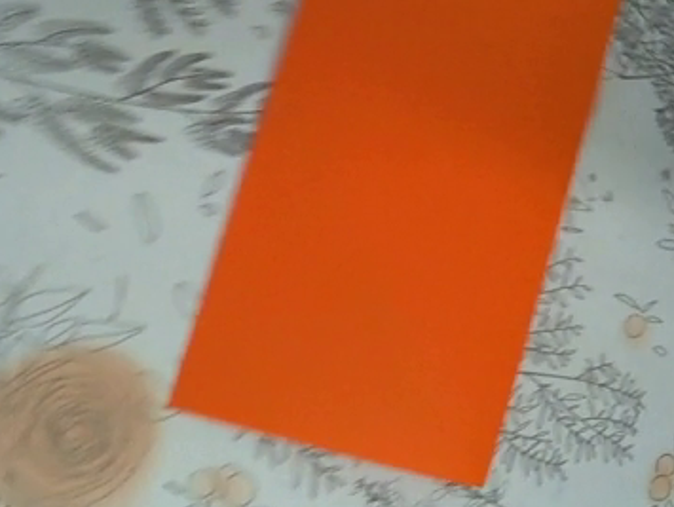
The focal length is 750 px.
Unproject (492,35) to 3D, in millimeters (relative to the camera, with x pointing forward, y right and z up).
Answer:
(226, 48, 67)

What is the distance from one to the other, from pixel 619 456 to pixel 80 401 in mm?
177

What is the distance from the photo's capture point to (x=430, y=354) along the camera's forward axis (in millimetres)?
229

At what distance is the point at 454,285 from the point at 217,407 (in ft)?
0.259

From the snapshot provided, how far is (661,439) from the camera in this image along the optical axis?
26.6cm

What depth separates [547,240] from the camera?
241 mm

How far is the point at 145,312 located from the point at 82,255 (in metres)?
0.022

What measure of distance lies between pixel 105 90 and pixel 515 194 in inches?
4.98

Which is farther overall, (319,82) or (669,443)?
(669,443)

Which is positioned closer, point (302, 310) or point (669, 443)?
point (302, 310)

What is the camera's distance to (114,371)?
195 mm

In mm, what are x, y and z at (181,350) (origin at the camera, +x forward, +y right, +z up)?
(201, -41, -25)

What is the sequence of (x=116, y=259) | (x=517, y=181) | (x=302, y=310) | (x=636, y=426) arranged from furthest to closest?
(x=636, y=426), (x=517, y=181), (x=302, y=310), (x=116, y=259)

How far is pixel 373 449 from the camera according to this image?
0.737 ft

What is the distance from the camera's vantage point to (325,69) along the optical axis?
0.208 metres

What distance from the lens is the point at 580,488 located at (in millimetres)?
254

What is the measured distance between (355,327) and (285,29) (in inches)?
3.42

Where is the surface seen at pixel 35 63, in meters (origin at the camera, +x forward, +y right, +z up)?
(0.180, -0.075, 0.047)

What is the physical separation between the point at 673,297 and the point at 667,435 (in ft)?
0.159

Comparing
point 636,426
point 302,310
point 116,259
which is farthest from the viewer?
point 636,426

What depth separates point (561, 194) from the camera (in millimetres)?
241

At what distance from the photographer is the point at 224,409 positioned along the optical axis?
0.679 ft

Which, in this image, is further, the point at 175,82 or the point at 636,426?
the point at 636,426
